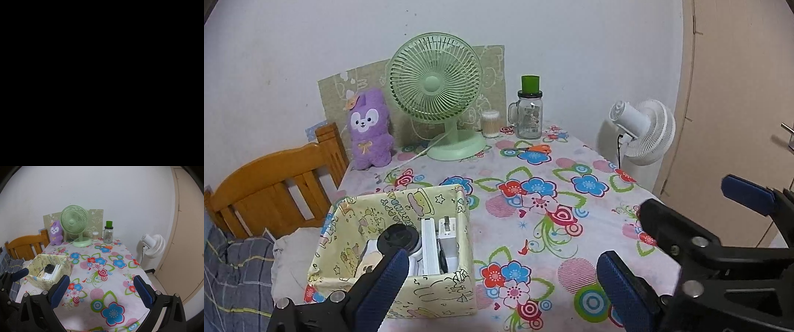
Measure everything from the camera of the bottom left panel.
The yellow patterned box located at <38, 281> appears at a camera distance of 21 centimetres.
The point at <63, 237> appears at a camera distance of 71 centimetres.
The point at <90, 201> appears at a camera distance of 57 centimetres.
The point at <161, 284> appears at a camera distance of 104 centimetres.
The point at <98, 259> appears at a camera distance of 48 centimetres.
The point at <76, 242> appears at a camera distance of 63 centimetres.
